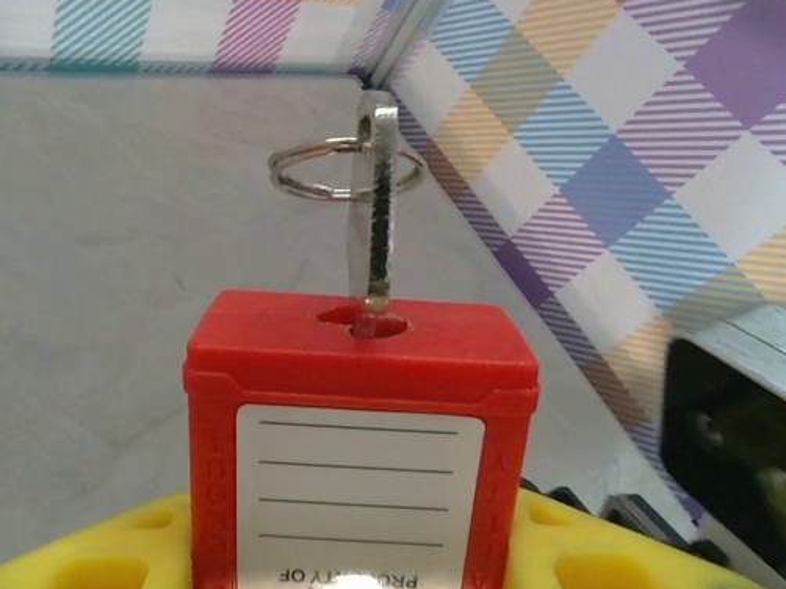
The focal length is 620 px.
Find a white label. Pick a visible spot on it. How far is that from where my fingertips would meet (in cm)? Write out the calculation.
Where the fingertips would meet: at (347, 527), depth ~ 9.3 cm
White label: at (353, 497), depth ~ 6.9 cm
Forward = object depth - fingertip depth = 6.9 - 9.3 = -2.4 cm
Right of the fingertips ~ 0.0 cm
Down from the fingertips ~ -1.2 cm
Straight-line distance = sqrt(forward**2 + right**2 + down**2) = sqrt((-2.4)**2 + 0.0**2 + (-1.2)**2) = 2.7 cm
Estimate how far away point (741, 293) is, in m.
0.592
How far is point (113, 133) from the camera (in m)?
0.544
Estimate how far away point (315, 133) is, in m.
0.685
